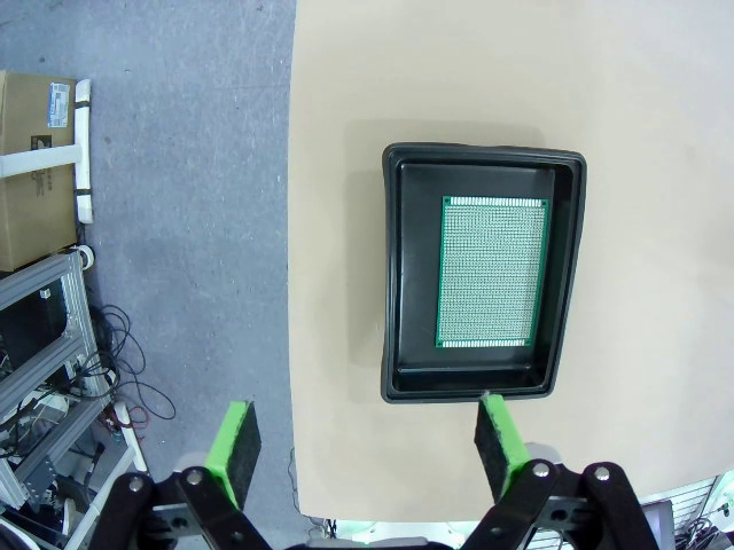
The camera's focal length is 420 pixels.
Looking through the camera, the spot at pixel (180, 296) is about 128.5 cm away.
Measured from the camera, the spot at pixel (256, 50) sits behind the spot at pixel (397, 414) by 67.8 cm.
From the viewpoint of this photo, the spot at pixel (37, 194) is 97.3 cm away.
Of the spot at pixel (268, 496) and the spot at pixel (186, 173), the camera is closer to the spot at pixel (186, 173).
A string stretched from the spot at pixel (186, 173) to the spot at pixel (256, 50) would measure 42.2 cm.
